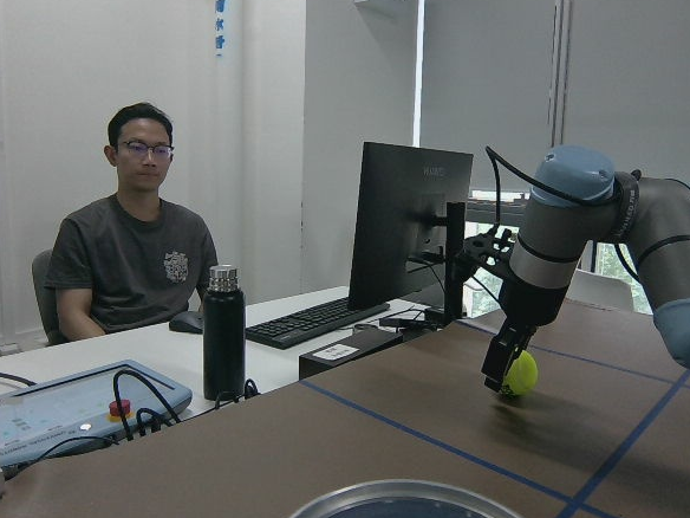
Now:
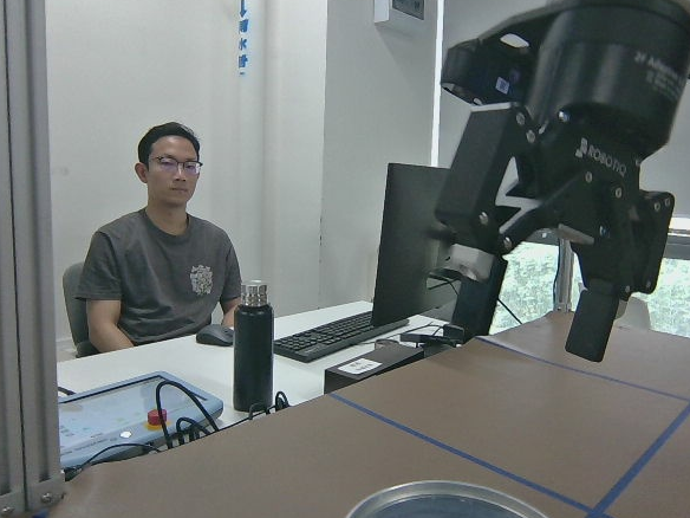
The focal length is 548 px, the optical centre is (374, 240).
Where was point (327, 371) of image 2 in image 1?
[302, 358]
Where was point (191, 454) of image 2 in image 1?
[146, 449]
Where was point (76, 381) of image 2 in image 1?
[38, 371]
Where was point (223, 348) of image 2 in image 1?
[196, 335]
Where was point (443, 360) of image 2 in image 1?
[421, 344]
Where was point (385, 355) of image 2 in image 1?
[363, 340]
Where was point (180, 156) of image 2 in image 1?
[150, 140]
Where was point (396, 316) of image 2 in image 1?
[375, 300]
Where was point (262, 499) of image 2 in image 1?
[221, 495]
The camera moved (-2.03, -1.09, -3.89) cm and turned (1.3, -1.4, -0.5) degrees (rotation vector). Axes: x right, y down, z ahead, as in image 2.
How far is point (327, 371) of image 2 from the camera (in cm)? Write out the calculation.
In image 1: (302, 358)
Lens distortion: small
Corrected for the turn = (302, 358) rotated by (-1.3, 1.4, 0.5) degrees = (314, 370)
Disparity in x = 314 − 327 = -13 px
Pixels from centre = 314 − 374 = -60 px
Depth = (focal length × move right − pixels from centre × move ahead) / disparity = (548 × (-2.03) − (-60) × (-3.89)) / (-13) = (-1112.44 − 233.4) / (-13) = -1345.84 / (-13) = 103.5 cm
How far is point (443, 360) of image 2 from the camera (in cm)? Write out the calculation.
In image 1: (421, 344)
Lens distortion: small
Corrected for the turn = (421, 344) rotated by (-1.3, 1.4, 0.5) degrees = (434, 358)
Disparity in x = 434 − 443 = -9 px, too small to triangulate
Depth ≈ 97.8 cm
